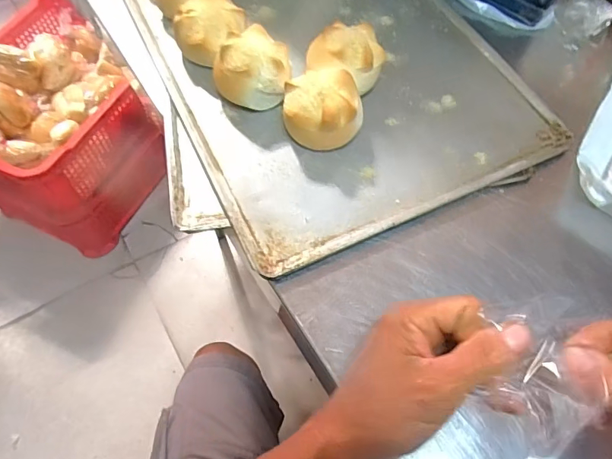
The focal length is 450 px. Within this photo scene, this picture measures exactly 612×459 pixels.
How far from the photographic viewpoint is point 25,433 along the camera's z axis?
939mm

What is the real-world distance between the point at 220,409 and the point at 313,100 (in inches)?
14.39

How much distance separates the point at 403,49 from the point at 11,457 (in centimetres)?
105.5

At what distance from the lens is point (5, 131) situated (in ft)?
2.96

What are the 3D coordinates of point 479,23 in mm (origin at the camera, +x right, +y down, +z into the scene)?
(200, -238, 517)

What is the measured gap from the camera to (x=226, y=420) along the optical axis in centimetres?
51.9

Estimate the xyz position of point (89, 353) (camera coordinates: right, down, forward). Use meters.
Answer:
(-0.504, 0.289, 1.040)

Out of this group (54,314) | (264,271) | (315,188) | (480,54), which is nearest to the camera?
(264,271)

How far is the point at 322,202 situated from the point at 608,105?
0.31 metres

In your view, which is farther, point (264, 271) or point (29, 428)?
point (29, 428)

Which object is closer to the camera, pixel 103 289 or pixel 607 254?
pixel 607 254

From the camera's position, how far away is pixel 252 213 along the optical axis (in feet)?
1.24

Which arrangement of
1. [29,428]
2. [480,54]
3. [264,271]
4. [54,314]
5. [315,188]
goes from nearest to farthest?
1. [264,271]
2. [315,188]
3. [480,54]
4. [29,428]
5. [54,314]

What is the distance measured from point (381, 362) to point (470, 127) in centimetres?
27.8

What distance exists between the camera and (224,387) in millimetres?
542

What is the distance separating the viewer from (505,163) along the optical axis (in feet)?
1.36

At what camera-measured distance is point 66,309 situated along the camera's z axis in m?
1.08

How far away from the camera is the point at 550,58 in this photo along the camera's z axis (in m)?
0.54

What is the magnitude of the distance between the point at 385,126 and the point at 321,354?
0.23 m

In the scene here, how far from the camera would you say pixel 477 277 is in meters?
0.36

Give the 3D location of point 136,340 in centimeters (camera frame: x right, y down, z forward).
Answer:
(-39.7, 25.9, 104.6)

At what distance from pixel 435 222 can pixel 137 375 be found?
2.809 ft

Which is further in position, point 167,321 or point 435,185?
point 167,321
